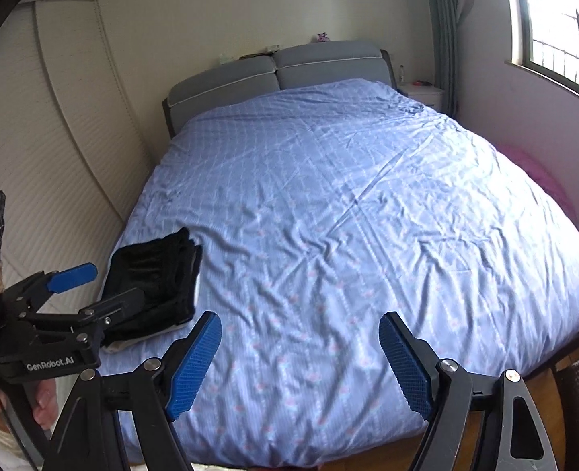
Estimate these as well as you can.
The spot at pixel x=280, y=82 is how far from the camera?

Around 162.6cm.

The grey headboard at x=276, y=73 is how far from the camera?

Around 161.2cm.

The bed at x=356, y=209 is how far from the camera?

Around 65.8cm.

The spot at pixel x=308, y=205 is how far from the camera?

Around 70.5cm.

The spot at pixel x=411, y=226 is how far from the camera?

Around 57.8cm.

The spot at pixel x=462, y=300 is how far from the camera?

Around 41.5cm.

